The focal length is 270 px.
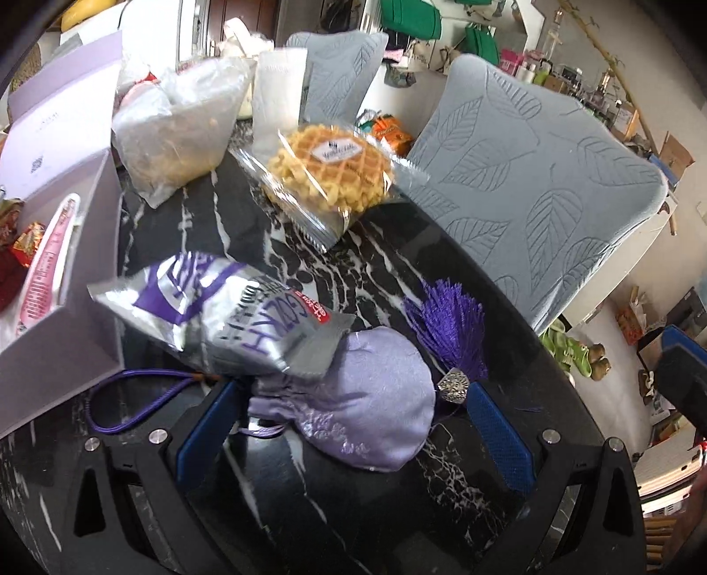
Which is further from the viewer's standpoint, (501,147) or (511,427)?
(501,147)

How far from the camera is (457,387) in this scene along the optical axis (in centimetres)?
12.0

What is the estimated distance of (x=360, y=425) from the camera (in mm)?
90

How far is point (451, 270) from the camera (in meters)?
0.20

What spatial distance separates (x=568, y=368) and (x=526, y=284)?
43.65 inches

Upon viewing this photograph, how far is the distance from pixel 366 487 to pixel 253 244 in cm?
16.6

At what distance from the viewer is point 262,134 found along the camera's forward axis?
0.796 ft

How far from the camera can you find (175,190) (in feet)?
0.69

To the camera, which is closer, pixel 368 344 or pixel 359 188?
pixel 368 344

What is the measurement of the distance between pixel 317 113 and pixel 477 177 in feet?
1.21

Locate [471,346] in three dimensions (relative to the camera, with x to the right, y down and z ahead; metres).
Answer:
(0.070, 0.027, 0.146)

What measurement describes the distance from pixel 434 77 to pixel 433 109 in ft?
0.97

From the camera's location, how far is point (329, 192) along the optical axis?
16.4 cm

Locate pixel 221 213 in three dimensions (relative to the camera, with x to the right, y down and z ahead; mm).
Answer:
(-109, -71, 198)

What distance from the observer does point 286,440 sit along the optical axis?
109 millimetres

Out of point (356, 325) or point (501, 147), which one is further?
point (501, 147)

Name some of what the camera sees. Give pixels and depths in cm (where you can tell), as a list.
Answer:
- open lilac box (49, 248)
- white roll (279, 89): 20.1 cm
- purple tassel (451, 327): 15.2 cm
- bagged waffle (332, 173): 16.7 cm
- pink tube (44, 279)
- lavender fabric pouch (367, 398): 9.2 cm

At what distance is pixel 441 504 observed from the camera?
0.10 meters
